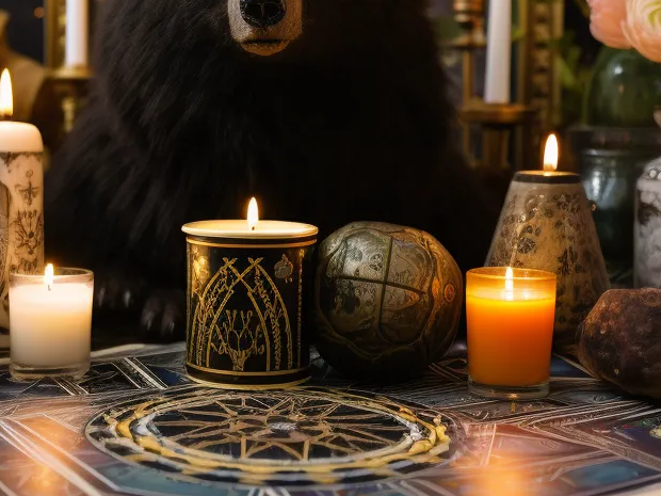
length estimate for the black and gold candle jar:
11.3 centimeters
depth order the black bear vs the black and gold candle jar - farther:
the black bear
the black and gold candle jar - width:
7.1 centimeters
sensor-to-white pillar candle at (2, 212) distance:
86.2 centimeters
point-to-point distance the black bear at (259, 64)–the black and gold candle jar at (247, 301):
20.7 centimeters
